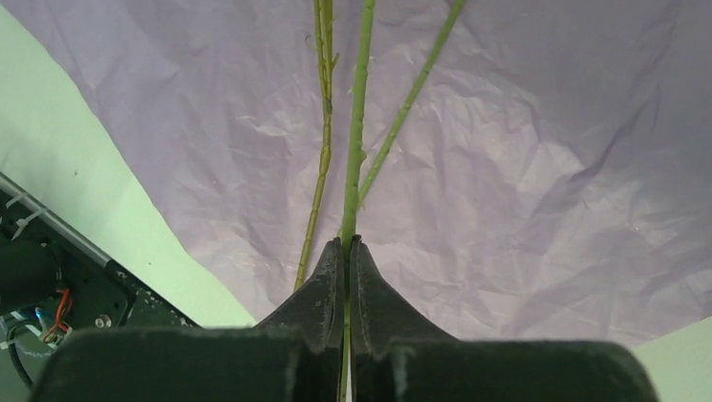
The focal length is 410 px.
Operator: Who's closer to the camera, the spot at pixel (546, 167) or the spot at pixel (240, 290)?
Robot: The spot at pixel (546, 167)
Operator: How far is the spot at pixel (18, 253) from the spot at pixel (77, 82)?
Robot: 156 mm
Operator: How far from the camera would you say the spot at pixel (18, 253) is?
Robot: 352 mm
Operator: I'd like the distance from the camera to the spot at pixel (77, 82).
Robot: 346 mm
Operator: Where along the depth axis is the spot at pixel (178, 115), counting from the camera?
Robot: 323 mm
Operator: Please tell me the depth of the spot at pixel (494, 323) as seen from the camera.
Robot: 293 mm
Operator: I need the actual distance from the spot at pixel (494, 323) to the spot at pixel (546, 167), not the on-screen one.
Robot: 115 mm
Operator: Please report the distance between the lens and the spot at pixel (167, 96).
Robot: 324 mm
